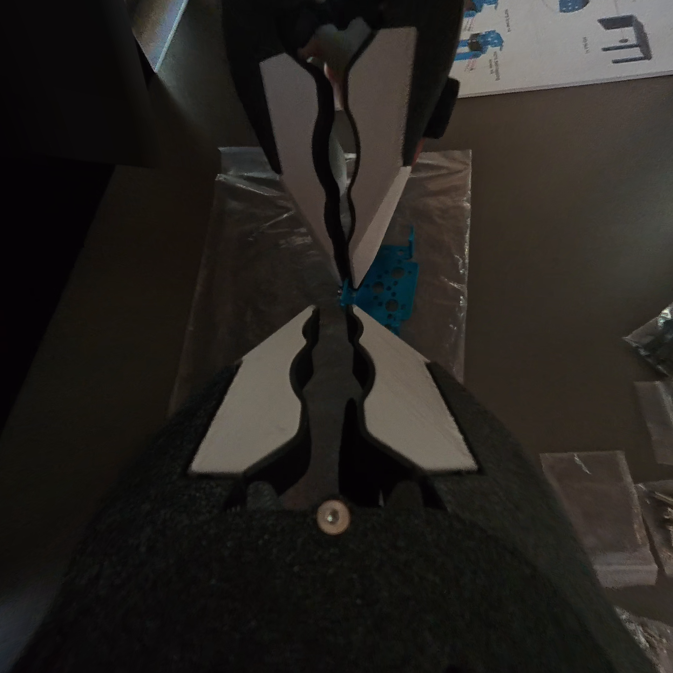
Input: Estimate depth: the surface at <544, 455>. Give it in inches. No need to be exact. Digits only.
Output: 6
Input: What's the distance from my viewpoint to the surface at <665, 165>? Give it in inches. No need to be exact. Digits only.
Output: 7
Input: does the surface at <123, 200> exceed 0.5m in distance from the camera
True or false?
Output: False
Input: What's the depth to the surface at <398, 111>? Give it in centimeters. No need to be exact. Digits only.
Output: 11
